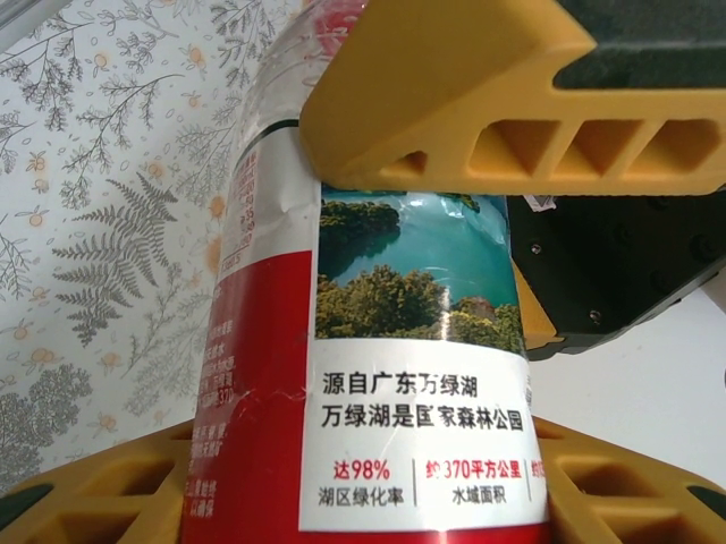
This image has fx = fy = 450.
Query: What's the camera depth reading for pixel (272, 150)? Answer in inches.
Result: 2.9 inches.
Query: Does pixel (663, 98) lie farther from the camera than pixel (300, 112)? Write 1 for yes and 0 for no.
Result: 0
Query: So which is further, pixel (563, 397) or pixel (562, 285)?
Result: Pixel (563, 397).
